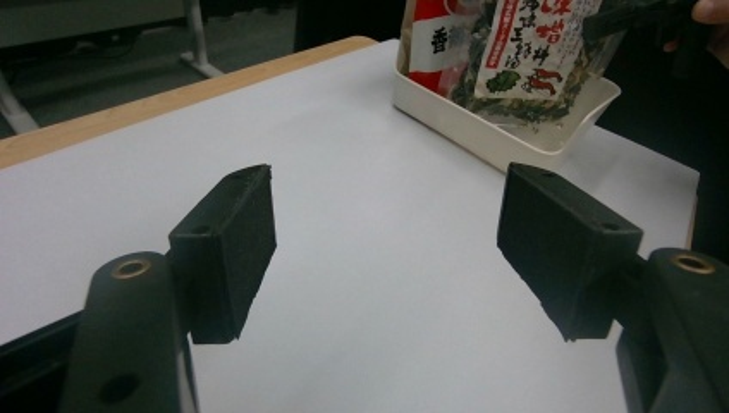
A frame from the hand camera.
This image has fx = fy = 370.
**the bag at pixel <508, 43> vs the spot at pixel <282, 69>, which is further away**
the spot at pixel <282, 69>

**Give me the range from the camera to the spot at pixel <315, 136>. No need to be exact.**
16 inches

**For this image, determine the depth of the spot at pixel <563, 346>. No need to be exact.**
11 inches

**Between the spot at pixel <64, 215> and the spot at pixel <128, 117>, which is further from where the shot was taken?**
the spot at pixel <128, 117>

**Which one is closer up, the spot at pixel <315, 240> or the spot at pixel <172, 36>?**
the spot at pixel <315, 240>

